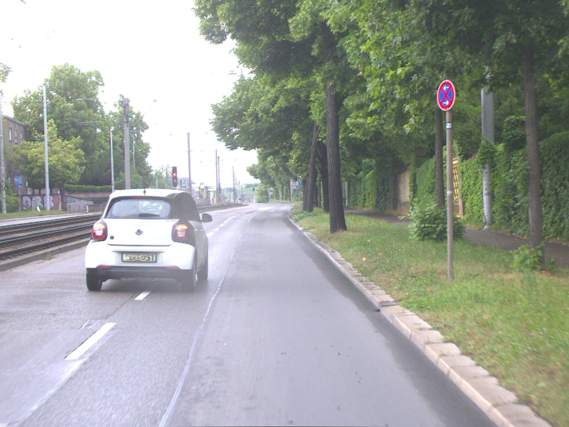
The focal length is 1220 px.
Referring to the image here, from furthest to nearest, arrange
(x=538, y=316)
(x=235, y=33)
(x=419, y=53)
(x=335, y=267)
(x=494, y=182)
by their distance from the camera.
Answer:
(x=494, y=182) > (x=235, y=33) > (x=335, y=267) > (x=419, y=53) > (x=538, y=316)

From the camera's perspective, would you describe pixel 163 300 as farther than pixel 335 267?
No

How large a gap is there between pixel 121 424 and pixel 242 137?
196 ft

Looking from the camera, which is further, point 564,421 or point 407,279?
point 407,279

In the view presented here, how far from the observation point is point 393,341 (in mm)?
12482

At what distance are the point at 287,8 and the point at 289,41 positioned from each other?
390 centimetres

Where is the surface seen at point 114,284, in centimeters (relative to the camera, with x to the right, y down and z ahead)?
(-239, 99, 1714)

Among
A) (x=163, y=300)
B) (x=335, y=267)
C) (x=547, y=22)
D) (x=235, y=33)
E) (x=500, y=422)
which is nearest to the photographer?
(x=500, y=422)

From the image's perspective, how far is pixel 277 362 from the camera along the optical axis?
11075 mm

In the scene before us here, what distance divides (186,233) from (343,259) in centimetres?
846

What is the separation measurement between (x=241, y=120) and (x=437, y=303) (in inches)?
2043

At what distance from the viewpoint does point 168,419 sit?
8287 millimetres

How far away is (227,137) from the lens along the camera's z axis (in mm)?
70114

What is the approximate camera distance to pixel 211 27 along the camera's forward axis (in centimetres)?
3485

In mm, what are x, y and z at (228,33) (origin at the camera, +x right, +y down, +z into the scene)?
(-1640, -5196, 35377)

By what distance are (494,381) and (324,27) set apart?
73.5 ft

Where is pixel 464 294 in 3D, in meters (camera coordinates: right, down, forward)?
(2.09, 0.94, 14.18)

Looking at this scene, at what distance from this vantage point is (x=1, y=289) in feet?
62.1

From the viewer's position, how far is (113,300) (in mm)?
16976

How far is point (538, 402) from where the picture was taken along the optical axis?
26.6 ft

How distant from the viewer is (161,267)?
675 inches

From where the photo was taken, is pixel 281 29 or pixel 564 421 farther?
pixel 281 29

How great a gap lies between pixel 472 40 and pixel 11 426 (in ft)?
37.5
